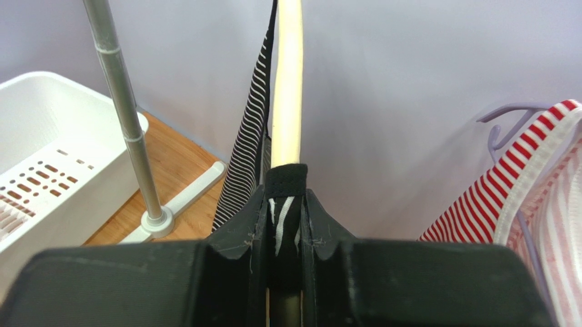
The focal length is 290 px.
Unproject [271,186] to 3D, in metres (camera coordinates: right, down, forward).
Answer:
(-0.006, 0.009, 0.117)

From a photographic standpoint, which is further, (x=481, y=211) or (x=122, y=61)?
(x=122, y=61)

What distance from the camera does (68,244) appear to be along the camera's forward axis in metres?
0.477

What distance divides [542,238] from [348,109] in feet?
0.931

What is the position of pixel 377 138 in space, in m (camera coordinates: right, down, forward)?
(0.139, -0.037, 0.449)

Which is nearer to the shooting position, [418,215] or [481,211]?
[481,211]

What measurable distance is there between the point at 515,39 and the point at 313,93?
0.836 feet

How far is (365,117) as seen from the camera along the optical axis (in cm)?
43.8

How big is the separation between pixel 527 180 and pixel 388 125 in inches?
8.40

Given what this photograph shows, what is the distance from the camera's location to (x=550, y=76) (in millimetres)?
296

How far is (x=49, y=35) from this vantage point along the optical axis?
56.9cm

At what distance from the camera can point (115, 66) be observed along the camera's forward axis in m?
0.296

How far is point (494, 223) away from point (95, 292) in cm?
30.0

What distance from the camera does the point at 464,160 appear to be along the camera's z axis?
398 mm

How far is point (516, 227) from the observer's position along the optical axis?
237mm

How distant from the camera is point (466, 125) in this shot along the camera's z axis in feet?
1.206

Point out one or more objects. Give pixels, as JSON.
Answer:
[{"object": "striped cloth", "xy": [248, 153]}]

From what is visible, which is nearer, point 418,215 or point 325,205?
point 418,215
